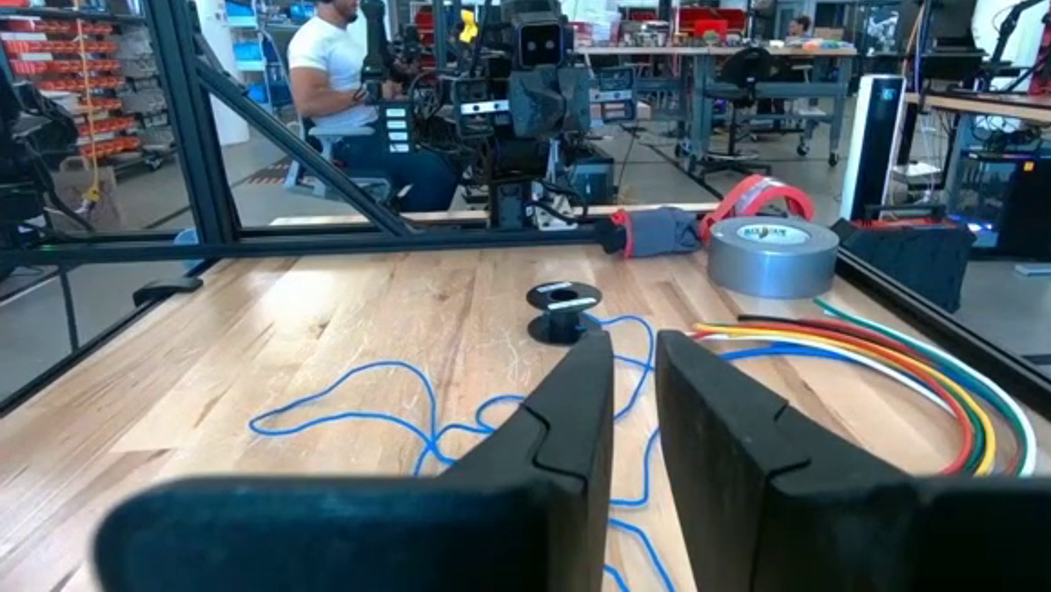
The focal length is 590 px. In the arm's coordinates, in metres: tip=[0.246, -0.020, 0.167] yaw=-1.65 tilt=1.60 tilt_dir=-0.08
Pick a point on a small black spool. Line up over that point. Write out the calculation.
Small black spool: pixel (570, 304)
Where the gripper would land: below the image
Error right in the image ≈ -0.018 m
Error up in the image ≈ 0.376 m
Image right, in the arm's axes = (cos(yaw), sin(yaw)) = (cos(-1.65), sin(-1.65)) = (-0.079, -0.997)
Image up, in the arm's axes = (-sin(yaw), cos(yaw)) = (0.997, -0.079)
Move = error right · image right + error up · image up = -0.018 · (-0.079, -0.997) + 0.376 · (0.997, -0.079) = (0.376, -0.012) m
New position = tip + move = (0.246, -0.020) + (0.376, -0.012) = (0.622, -0.032) m
Length of the move = √(0.376² + (-0.012)²) = 0.376 m
Already lined up (within 0.02 m)? 0.376 ≥ 0.02, so no
